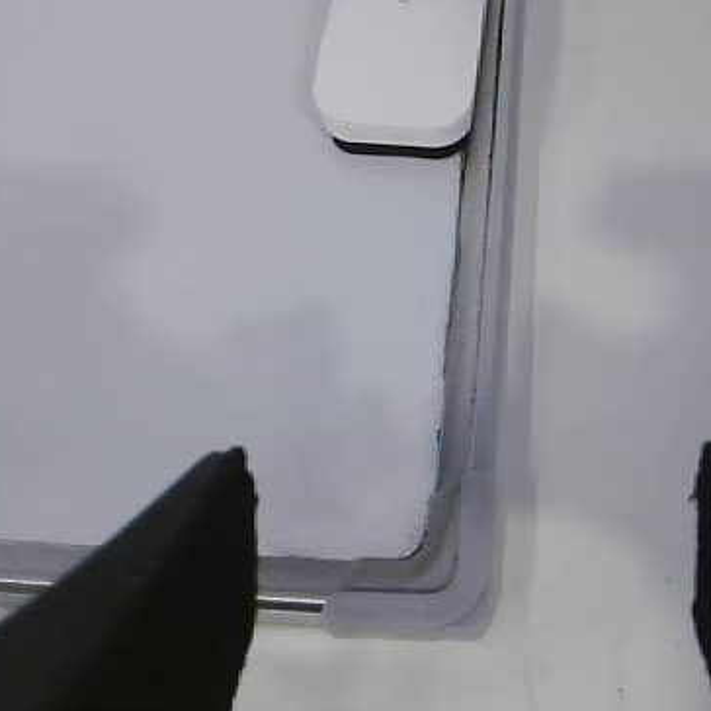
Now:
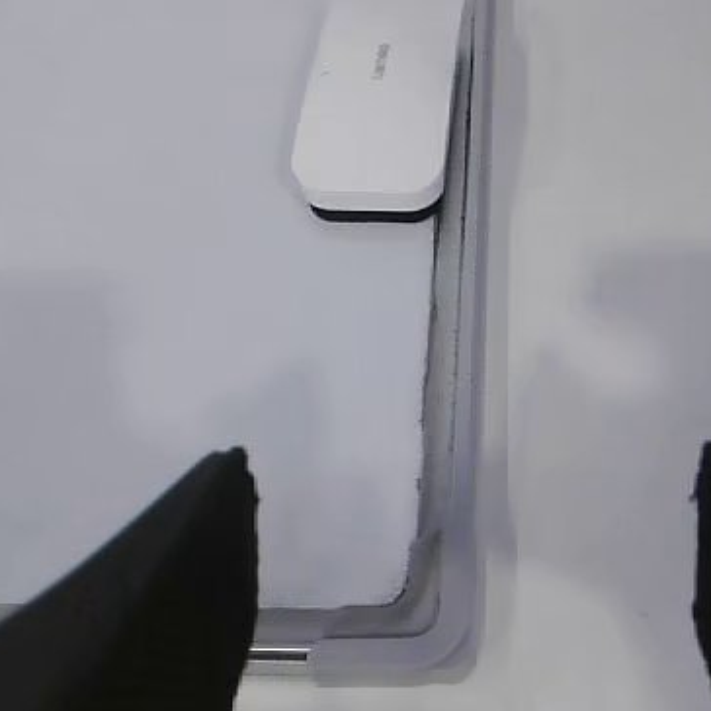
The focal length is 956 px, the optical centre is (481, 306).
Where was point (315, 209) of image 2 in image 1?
[336, 141]
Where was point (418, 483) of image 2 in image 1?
[438, 435]
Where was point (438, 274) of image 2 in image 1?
[463, 214]
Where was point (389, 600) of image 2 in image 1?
[406, 554]
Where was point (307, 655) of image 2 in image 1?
[322, 607]
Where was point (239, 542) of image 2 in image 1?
on the gripper
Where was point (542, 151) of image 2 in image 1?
[575, 84]
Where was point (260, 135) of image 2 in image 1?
[280, 58]
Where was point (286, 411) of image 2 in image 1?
[303, 353]
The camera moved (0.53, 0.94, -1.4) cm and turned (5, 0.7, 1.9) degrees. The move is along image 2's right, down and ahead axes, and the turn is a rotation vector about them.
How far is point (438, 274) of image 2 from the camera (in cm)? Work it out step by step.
In image 1: (463, 214)
Lens distortion: small
With the camera's turn undone = (463, 214) rotated by (-5, -0.7, -1.9) degrees = (450, 299)
Shift in y = 299 - 274 = 25 px
Pixels from centre = 299 - 306 = -7 px
Depth = (focal length * move down - pixels from centre * move ahead) / shift = (956 * 0.94 - (-7) * (-1.4)) / 25 = (898.64 - 9.8) / 25 = 888.84 / 25 = 35.6 cm
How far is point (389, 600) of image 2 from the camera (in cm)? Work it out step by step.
In image 1: (406, 554)
Lens distortion: small
With the camera's turn undone = (406, 554) rotated by (-5, -0.7, -1.9) degrees = (402, 648)
Shift in y = 648 - 600 = 48 px
Pixels from centre = 648 - 306 = 342 px
Depth = (focal length * move down - pixels from centre * move ahead) / shift = (956 * 0.94 - 342 * (-1.4)) / 48 = (898.64 - (-478.8)) / 48 = 1377.44 / 48 = 28.7 cm
